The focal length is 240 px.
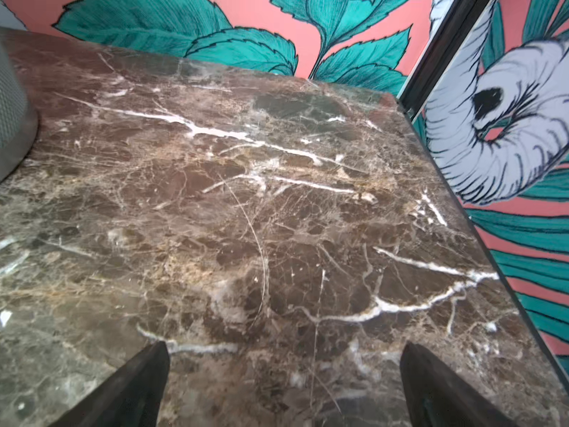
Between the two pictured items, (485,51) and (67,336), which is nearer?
(67,336)

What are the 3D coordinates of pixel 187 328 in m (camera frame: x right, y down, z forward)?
(-0.059, 0.066, 0.145)

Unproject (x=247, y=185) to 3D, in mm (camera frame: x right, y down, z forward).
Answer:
(-34, -24, 221)

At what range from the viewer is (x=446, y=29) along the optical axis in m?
0.354

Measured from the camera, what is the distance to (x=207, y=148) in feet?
0.785

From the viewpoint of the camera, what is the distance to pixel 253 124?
27.6cm

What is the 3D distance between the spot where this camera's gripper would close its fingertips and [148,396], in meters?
0.047

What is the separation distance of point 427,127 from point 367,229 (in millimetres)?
303

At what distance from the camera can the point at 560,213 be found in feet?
0.779

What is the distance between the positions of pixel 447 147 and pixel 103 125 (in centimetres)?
44.8

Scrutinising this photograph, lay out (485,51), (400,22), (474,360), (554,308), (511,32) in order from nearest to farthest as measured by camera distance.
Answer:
(474,360) → (554,308) → (511,32) → (485,51) → (400,22)

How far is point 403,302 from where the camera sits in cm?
18.4

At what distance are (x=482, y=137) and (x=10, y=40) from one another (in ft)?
1.920

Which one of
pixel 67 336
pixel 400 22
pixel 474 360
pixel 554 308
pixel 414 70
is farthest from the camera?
pixel 414 70

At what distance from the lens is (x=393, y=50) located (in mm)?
388

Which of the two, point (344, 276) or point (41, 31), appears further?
point (41, 31)

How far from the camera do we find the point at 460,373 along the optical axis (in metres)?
0.161

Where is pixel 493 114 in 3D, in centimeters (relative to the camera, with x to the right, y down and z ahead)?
(26.3, -11.7, 30.9)

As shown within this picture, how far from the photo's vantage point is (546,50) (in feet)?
0.857

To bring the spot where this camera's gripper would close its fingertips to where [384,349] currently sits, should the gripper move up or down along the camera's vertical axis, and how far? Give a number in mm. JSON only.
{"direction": "down", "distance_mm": 33}

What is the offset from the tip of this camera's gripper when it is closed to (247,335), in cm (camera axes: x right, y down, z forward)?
(-2.1, 1.9, 5.7)

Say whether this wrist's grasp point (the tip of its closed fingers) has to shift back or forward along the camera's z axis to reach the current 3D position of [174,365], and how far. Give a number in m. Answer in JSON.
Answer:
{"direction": "forward", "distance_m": 0.040}

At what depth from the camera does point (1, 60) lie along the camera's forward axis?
171 millimetres

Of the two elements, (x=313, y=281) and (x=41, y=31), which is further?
(x=41, y=31)

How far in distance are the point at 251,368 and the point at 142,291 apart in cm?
8.3

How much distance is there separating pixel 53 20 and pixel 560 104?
607mm

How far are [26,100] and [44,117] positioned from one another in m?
0.024
